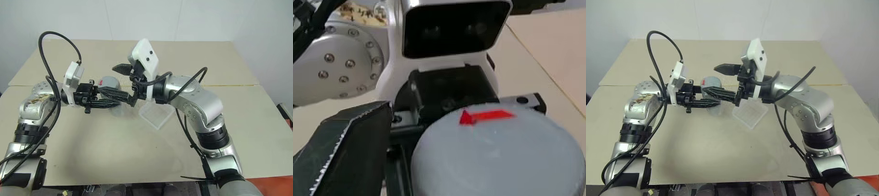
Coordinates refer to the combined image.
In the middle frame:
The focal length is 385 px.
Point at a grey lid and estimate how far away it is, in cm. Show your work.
Pixel: (497, 172)
Edges: (413, 176), (585, 176)
Apparent span = 585 - 413 = 172 px
Actual span: about 4.3 cm
Depth = focal length * actual span / apparent span = 385 * 4.3 / 172 = 9.6 cm
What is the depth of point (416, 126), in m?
0.148
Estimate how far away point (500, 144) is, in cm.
10.2
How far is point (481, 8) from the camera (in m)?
0.142
